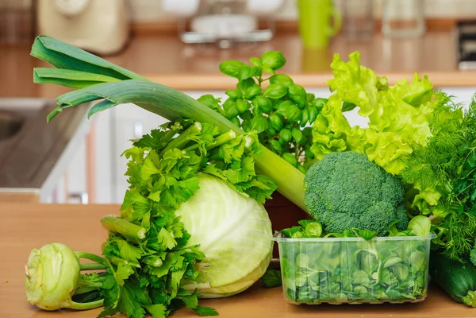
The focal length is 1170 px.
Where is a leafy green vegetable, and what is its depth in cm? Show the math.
Location: (157, 100)
Opposite edges: (33, 50), (302, 174)
Span in the image = √((302 - 33)² + (174 - 50)²) = 296 px
True span ≈ 36.5 cm
Depth = focal length × true span / span in the image = 1170 × 36.5 / 296 = 144.3 cm
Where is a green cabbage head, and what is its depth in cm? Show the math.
Location: (227, 238)
Opposite edges: (214, 176), (236, 292)
Span in the image = √((236 - 214)² + (292 - 176)²) = 118 px
True span ≈ 15.0 cm
Depth = focal length × true span / span in the image = 1170 × 15.0 / 118 = 148.7 cm
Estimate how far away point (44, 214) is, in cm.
196.6
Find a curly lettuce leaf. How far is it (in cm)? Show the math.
Location: (381, 112)
Opposite edges: (322, 110), (427, 120)
Span in the image = √((427 - 322)² + (120 - 110)²) = 105 px
True span ≈ 13.9 cm
Depth = focal length × true span / span in the image = 1170 × 13.9 / 105 = 154.9 cm
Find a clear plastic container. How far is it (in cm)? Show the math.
Location: (355, 269)
Opposite edges: (282, 270), (428, 269)
Span in the image = √((428 - 282)² + (270 - 269)²) = 146 px
True span ≈ 17.7 cm
Depth = focal length × true span / span in the image = 1170 × 17.7 / 146 = 141.8 cm
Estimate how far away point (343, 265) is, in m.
1.412
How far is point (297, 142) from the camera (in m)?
1.575
